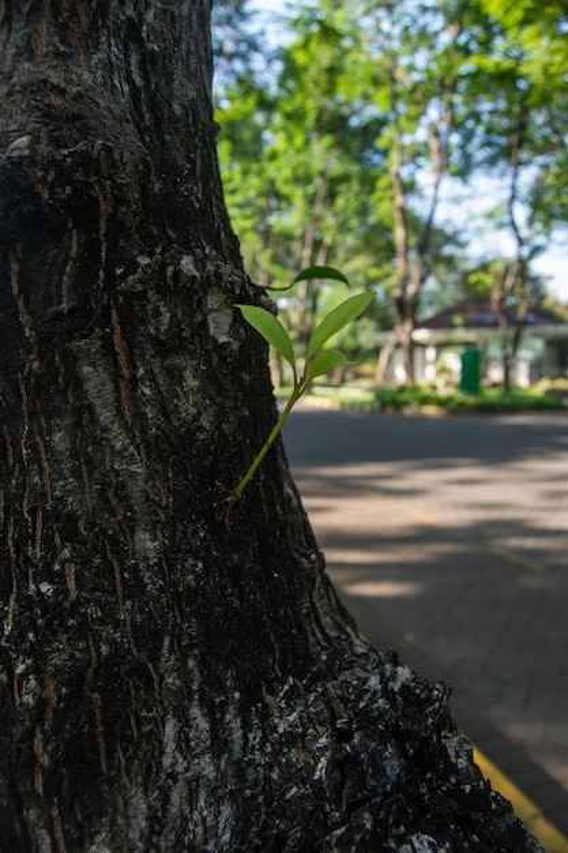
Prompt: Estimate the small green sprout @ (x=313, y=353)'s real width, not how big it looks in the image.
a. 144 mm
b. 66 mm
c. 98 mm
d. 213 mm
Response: b

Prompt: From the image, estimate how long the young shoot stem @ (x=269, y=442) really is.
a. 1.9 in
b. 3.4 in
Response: b

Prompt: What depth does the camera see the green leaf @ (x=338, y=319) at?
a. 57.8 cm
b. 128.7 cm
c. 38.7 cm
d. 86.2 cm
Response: a

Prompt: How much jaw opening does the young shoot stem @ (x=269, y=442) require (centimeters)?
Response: 0.4 cm.

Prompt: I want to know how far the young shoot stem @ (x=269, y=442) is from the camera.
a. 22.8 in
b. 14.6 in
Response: a

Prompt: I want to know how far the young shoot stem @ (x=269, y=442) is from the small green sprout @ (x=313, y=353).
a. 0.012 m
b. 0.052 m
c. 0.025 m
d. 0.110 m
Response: b

